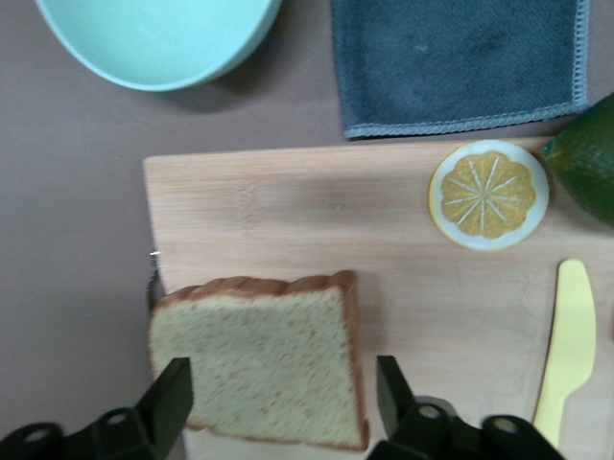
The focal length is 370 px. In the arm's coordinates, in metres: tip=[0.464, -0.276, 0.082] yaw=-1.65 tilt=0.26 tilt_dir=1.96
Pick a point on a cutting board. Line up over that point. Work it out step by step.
Cutting board: at (461, 315)
Going straight down, the gripper lands at: (312, 311)
Error right in the image ≈ 0.086 m
Error up in the image ≈ -0.003 m
Image right, in the arm's axes = (cos(yaw), sin(yaw)) = (cos(-1.65), sin(-1.65)) = (-0.079, -0.997)
Image up, in the arm's axes = (-sin(yaw), cos(yaw)) = (0.997, -0.079)
Move = error right × image right + error up × image up = 0.086 × (-0.079, -0.997) + (-0.003) × (0.997, -0.079) = (-0.010, -0.086) m
Goal = tip + move = (0.464, -0.276) + (-0.010, -0.086) = (0.454, -0.362) m
Distance to move = √((-0.010)² + (-0.086)²) = 0.087 m
Lined up to begin with (within 0.02 m)? 0.087 ≥ 0.02, so no
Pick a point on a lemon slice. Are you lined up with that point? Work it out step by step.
Lemon slice: at (489, 191)
Going straight down, the gripper lands at: (312, 311)
Error right in the image ≈ 0.093 m
Error up in the image ≈ 0.071 m
Image right, in the arm's axes = (cos(yaw), sin(yaw)) = (cos(-1.65), sin(-1.65)) = (-0.079, -0.997)
Image up, in the arm's axes = (-sin(yaw), cos(yaw)) = (0.997, -0.079)
Move = error right × image right + error up × image up = 0.093 × (-0.079, -0.997) + 0.071 × (0.997, -0.079) = (0.063, -0.098) m
Goal = tip + move = (0.464, -0.276) + (0.063, -0.098) = (0.527, -0.374) m
Distance to move = √(0.063² + (-0.098)²) = 0.117 m
Lined up (within 0.02 m)? 0.117 ≥ 0.02, so no
